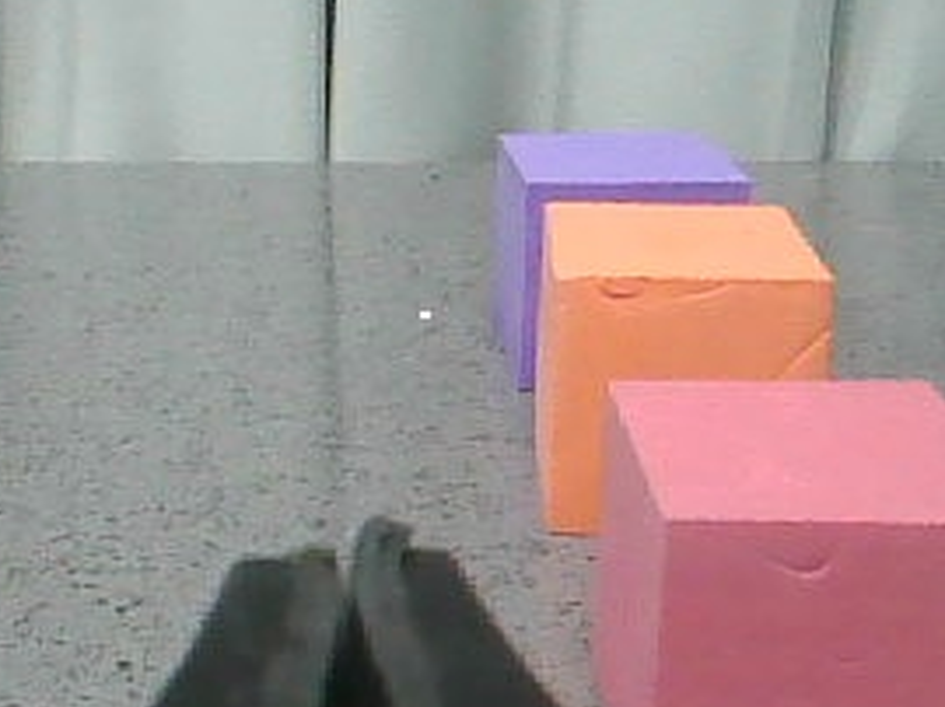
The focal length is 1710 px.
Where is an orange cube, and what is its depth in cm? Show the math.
Location: (659, 292)
Opposite edges: (537, 367), (831, 367)
Span in pixels = 831 − 537 = 294 px
True span ≈ 6.4 cm
Distance from the camera = focal length × true span / span in pixels = 1710 × 6.4 / 294 = 37.2 cm
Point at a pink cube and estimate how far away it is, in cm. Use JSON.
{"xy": [820, 600], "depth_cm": 26.3}
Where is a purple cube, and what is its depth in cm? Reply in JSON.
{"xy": [540, 162], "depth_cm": 48.1}
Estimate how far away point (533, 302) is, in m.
0.467
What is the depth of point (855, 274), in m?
0.579
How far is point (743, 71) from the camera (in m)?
0.720
